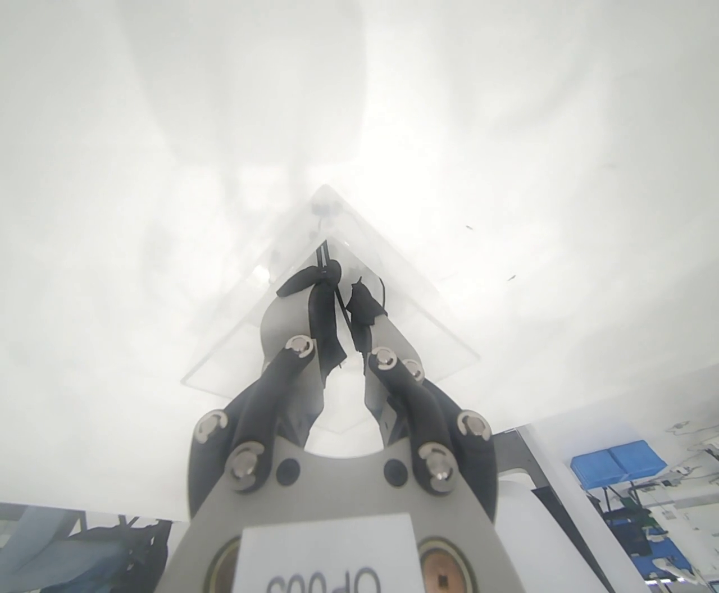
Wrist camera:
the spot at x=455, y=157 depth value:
10.0 cm.
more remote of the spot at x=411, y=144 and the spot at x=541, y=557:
The spot at x=541, y=557.
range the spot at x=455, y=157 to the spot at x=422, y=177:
1.4 cm.
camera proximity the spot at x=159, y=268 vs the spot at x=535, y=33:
The spot at x=535, y=33.
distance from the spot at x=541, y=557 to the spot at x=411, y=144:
41.9 cm.
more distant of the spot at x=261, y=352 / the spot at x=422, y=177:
The spot at x=261, y=352.
